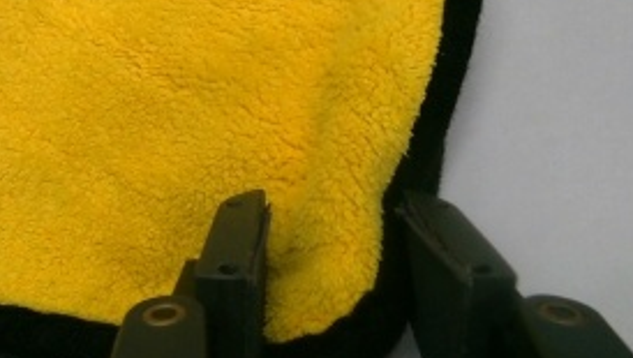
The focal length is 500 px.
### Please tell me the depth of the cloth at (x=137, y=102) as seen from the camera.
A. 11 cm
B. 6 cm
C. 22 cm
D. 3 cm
A.

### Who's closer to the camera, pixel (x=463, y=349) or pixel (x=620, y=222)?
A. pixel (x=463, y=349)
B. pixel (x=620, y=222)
A.

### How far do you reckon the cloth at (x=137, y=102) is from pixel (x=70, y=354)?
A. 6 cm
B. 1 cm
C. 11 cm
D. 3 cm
A.

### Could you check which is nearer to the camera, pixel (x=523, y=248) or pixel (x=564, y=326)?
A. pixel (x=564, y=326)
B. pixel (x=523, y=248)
A.

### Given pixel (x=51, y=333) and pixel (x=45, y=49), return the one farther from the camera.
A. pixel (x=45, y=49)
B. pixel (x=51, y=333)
A.

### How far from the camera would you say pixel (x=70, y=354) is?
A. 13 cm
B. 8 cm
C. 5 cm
B.

